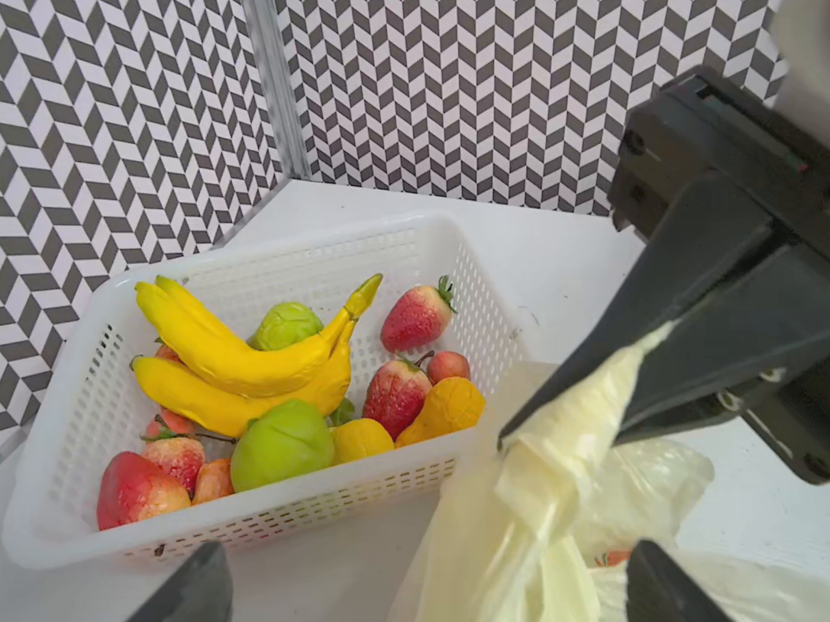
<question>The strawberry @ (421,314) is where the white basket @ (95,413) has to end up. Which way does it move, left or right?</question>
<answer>right</answer>
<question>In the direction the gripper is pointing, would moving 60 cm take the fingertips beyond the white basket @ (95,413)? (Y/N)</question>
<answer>Y</answer>
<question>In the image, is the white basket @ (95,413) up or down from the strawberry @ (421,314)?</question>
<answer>down</answer>
